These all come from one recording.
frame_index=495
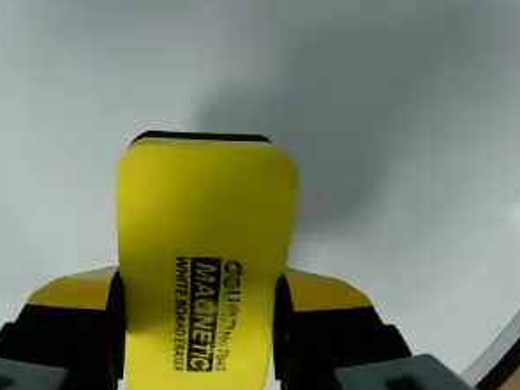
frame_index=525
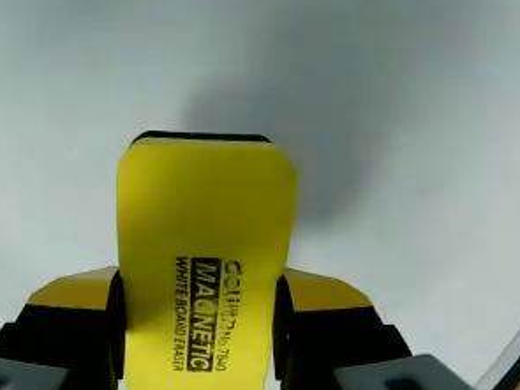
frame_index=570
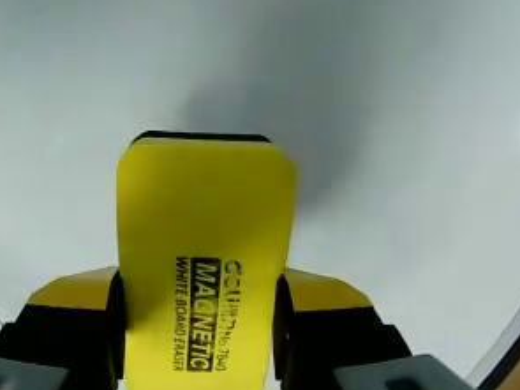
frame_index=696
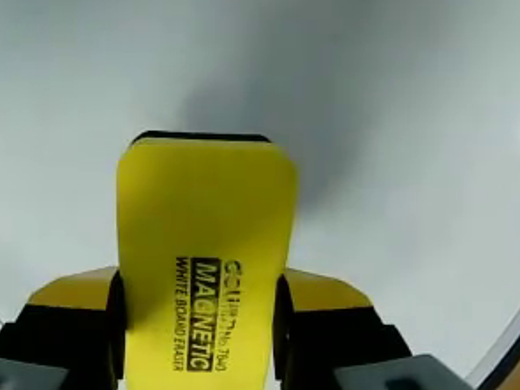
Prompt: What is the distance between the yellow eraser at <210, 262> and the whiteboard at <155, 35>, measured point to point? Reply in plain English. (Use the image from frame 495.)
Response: The vector from the yellow eraser at <210, 262> to the whiteboard at <155, 35> has a length of 0.132 m.

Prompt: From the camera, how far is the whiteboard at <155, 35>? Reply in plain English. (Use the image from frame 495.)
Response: From where the picture was taken, the whiteboard at <155, 35> is about 0.174 m away.

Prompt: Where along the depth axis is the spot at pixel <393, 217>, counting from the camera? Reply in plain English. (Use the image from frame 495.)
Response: The camera is separated from the spot at pixel <393, 217> by 0.178 m.

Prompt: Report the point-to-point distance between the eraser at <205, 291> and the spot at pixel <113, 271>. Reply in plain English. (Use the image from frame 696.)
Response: Between the eraser at <205, 291> and the spot at pixel <113, 271>, the distance is 0.027 m.

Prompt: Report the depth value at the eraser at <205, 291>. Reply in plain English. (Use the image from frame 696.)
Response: The eraser at <205, 291> lies at roughly 0.098 m from the camera.

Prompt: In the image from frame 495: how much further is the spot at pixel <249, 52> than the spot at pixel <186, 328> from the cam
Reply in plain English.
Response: The spot at pixel <249, 52> is more remote from the camera than the spot at pixel <186, 328> by 0.077 m.

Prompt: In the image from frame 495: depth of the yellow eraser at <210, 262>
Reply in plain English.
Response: The distance from the camera to the yellow eraser at <210, 262> is 0.098 m.

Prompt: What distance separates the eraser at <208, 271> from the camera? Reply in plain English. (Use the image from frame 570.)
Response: The eraser at <208, 271> is at a depth of 0.098 m.

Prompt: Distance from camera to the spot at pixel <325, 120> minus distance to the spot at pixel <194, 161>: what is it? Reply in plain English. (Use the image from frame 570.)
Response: The additional distance from the camera to the spot at pixel <325, 120>, beyond the spot at pixel <194, 161>, is 0.081 m.

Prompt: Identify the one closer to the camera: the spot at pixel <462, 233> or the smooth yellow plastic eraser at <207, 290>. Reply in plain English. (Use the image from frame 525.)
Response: Measured from the camera, the closer of the spot at pixel <462, 233> and the smooth yellow plastic eraser at <207, 290> is the smooth yellow plastic eraser at <207, 290>.

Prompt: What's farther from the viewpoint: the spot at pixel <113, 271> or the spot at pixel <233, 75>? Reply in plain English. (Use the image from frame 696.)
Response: Of the spot at pixel <113, 271> and the spot at pixel <233, 75>, the one with the larger depth is the spot at pixel <233, 75>.

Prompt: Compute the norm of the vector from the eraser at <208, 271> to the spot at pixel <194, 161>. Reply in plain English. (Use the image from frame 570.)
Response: The spot at pixel <194, 161> lies at a distance from the eraser at <208, 271> of about 0.030 m.

